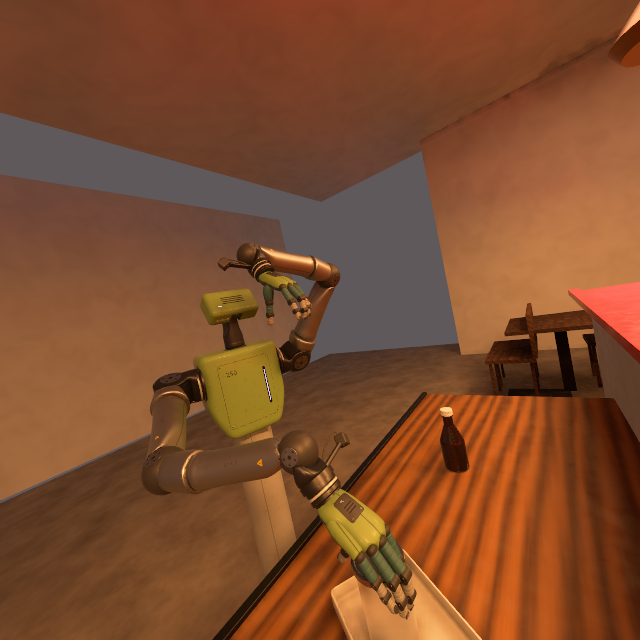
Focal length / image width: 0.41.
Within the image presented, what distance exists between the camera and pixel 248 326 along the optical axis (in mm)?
6385

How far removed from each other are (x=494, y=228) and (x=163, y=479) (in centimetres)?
546.2

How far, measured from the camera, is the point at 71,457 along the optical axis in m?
3.81

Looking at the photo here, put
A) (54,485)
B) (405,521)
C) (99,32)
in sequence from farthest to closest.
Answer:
(54,485), (99,32), (405,521)

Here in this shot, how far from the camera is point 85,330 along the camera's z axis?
4117mm

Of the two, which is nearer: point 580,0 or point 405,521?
point 405,521

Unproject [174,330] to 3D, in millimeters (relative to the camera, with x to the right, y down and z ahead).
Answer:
(-2613, 189, 5102)

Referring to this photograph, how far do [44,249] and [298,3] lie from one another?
4250mm

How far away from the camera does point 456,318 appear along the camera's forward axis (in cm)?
520.2

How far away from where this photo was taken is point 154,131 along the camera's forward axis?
3.50m

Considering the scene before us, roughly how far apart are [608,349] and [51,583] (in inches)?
150.73

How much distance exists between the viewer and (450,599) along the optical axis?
509 millimetres

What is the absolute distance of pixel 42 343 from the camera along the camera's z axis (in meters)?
3.75

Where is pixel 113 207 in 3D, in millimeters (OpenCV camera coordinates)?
(-3357, -1829, 4619)

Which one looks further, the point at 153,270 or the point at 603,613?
the point at 153,270

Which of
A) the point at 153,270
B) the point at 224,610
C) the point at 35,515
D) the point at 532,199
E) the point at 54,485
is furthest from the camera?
the point at 153,270

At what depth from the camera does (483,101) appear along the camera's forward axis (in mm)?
4330

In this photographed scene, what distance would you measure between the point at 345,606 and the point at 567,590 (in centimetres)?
38.5

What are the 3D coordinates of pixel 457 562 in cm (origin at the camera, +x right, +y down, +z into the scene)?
(27.7, 48.9, 57.2)

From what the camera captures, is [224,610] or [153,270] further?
[153,270]

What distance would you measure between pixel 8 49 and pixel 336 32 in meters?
2.75

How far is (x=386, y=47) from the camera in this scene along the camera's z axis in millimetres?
3010

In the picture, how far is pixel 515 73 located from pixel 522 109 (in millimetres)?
535
